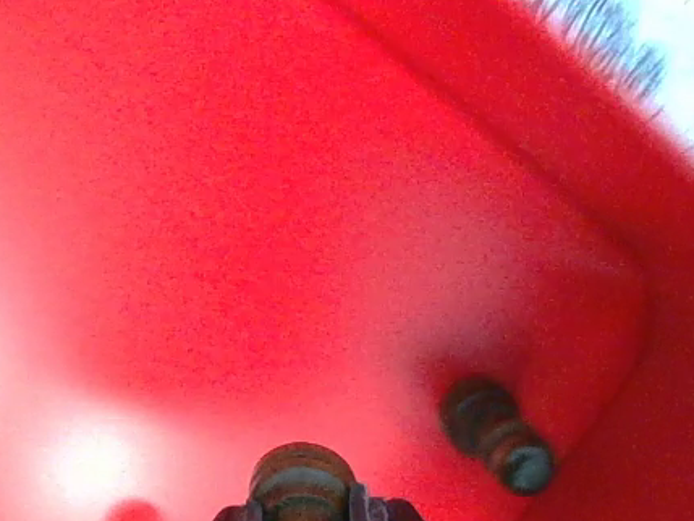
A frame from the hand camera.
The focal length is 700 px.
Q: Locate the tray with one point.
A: (x=523, y=290)
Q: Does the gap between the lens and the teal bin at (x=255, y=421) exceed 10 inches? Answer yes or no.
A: I don't see the teal bin anywhere in the frame.
